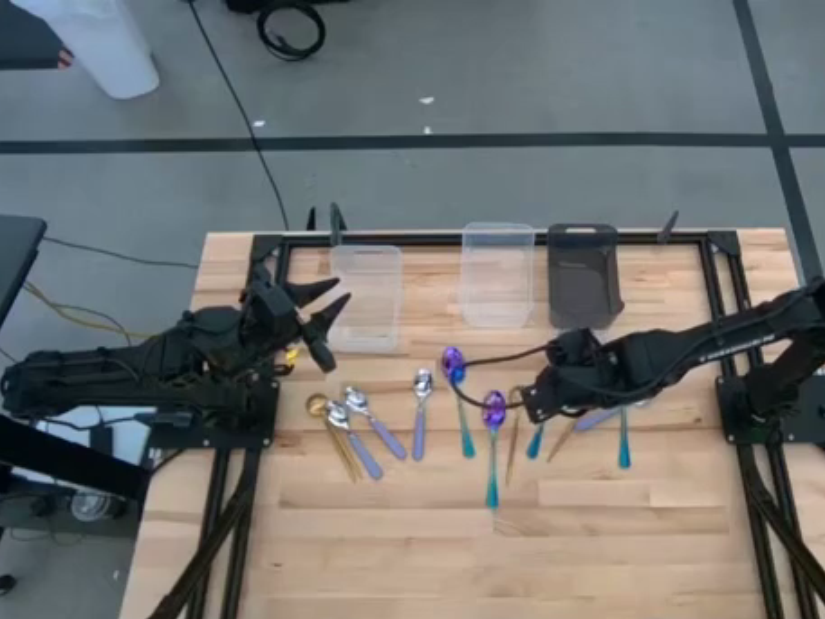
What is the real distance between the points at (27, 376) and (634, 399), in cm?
79.1
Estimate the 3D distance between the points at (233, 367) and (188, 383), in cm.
6.4
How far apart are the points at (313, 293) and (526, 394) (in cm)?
34.8
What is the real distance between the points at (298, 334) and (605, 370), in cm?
43.0
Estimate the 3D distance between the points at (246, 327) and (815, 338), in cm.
72.2
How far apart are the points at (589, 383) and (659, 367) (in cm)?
9.0
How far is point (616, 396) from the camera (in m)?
0.71
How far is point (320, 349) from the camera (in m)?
0.79
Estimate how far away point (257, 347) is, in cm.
78.5
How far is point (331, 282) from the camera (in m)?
0.85
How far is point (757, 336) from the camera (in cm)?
65.7
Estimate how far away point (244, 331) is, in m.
0.79
